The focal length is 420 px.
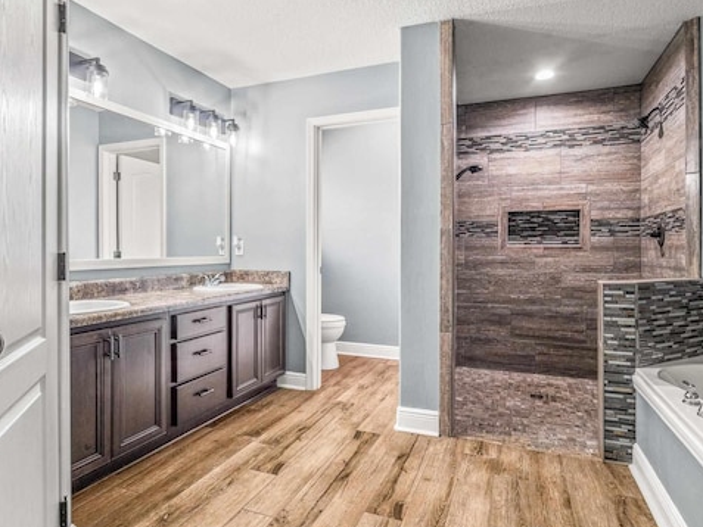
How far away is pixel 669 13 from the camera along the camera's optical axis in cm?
236

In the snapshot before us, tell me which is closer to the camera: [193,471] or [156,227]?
[193,471]

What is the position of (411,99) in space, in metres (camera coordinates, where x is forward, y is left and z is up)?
(2.58, -0.38, 1.02)

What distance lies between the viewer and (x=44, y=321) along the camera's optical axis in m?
1.23

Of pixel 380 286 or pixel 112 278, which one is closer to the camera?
pixel 112 278

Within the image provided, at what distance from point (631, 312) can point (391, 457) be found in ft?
4.87

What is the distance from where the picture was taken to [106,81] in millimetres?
2529

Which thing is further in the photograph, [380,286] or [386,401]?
[380,286]

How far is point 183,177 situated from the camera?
126 inches

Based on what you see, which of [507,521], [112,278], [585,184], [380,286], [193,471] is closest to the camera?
[507,521]

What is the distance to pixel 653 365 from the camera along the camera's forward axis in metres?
2.17

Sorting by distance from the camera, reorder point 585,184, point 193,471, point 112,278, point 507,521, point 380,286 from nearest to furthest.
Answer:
1. point 507,521
2. point 193,471
3. point 112,278
4. point 585,184
5. point 380,286

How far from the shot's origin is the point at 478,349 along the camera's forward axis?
3929 millimetres

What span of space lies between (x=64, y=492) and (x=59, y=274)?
2.22ft

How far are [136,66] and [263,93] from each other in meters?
0.99

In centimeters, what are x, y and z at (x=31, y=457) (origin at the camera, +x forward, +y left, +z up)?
(114, 82, -50)

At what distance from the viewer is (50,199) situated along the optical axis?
125cm

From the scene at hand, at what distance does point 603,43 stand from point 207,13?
258cm

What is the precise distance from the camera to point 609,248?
3496 mm

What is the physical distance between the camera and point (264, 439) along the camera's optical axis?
2521 mm

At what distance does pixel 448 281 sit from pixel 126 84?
2.39 meters

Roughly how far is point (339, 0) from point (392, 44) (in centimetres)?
60

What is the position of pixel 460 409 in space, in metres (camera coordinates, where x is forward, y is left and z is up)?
(2.99, -0.77, -1.03)
